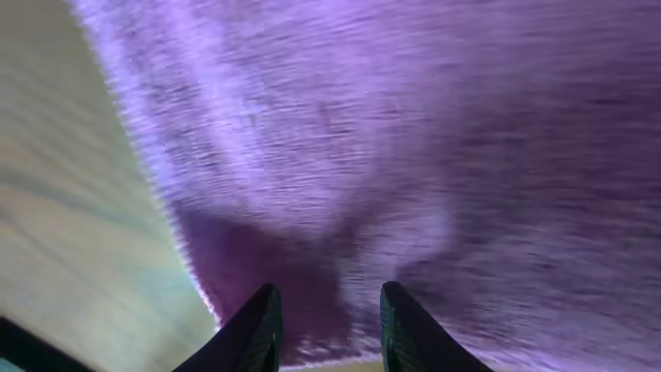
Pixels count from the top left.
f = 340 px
The point at (488, 177) is how far from the point at (120, 342)? Give it in cm. No need to be exact. Write numbers in words. Answer: Twenty-three centimetres.
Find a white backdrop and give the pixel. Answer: Can't see any white backdrop.
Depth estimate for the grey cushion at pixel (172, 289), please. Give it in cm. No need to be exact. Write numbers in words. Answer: Grey cushion not visible.
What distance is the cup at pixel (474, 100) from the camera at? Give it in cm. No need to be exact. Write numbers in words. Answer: Not in this picture.
Depth of the purple cloth at pixel (413, 134) from the viewer? Give it in cm. No need to be exact. Write numbers in words. Answer: Eight centimetres.
